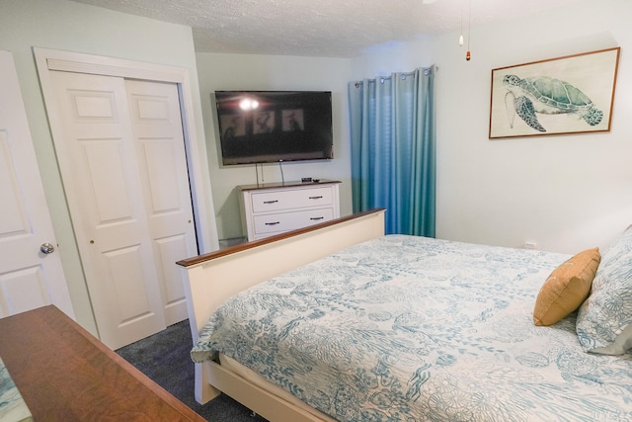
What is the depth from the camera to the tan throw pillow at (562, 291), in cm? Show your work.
Edges: (598, 248), (535, 325)
Physical size across the line of sight ~ 38.8 cm
Size in the image = sqrt((598 - 535)**2 + (325 - 248)**2) = 99 px
Focal length ~ 320 px
Distance from the camera = focal length * physical size / size in the image = 320 * 38.8 / 99 = 125.4 cm
